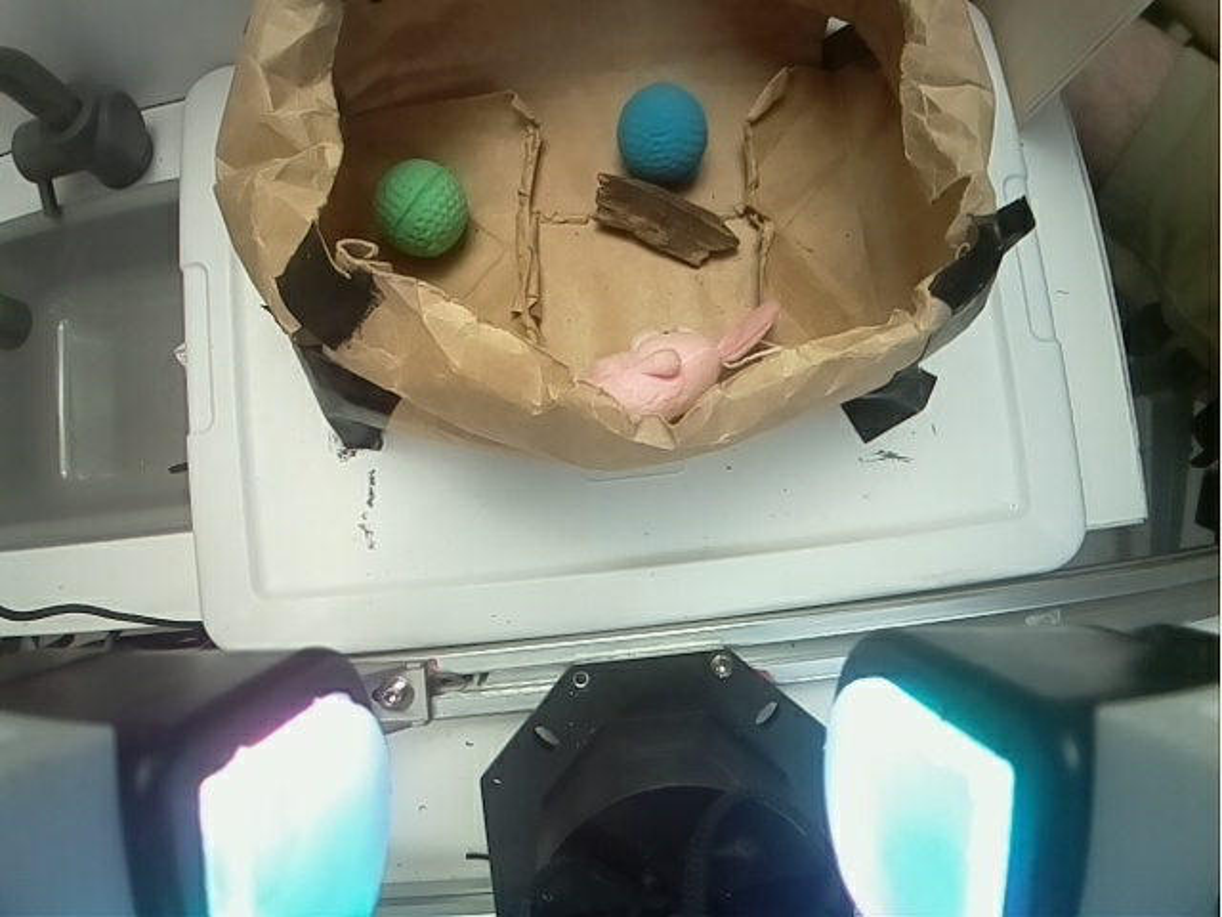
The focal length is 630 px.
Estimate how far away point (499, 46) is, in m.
0.288
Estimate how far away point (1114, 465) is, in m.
0.281
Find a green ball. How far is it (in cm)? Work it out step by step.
Location: (421, 207)
Edge pixels: (405, 160), (437, 256)
Size in the image = √((437 − 405)² + (256 − 160)²) = 101 px
Real size ≈ 4.1 cm
Depth = focal length × real size / size in the image = 630 × 4.1 / 101 = 25.6 cm
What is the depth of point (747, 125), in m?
0.279
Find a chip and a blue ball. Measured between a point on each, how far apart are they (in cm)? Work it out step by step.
Chip: pixel (665, 216), depth ≈ 28.1 cm
Blue ball: pixel (663, 132), depth ≈ 26.2 cm
Difference across the image ≈ 2.9 cm
Depth difference = 28.1 − 26.2 = 1.9 cm
Total distance = √(difference across the image² + depth difference²) = √(2.9² + 1.9²) = 3.5 cm
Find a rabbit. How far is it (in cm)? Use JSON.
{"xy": [673, 365], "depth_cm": 24.9}
